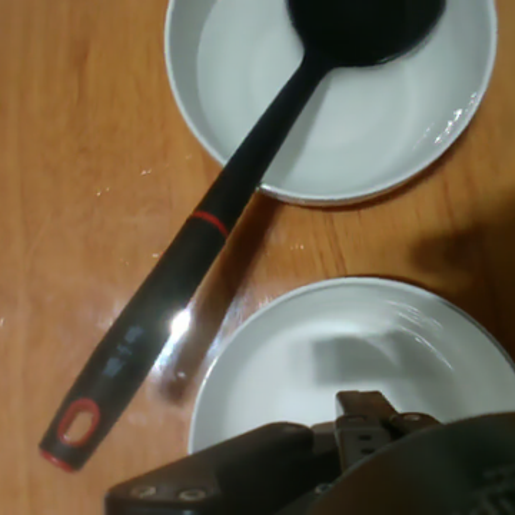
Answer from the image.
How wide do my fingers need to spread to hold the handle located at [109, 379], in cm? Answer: 2.2cm.
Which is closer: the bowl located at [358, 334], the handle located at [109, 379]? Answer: The handle.
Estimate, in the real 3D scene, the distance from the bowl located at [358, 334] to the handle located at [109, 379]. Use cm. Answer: 18.2cm.
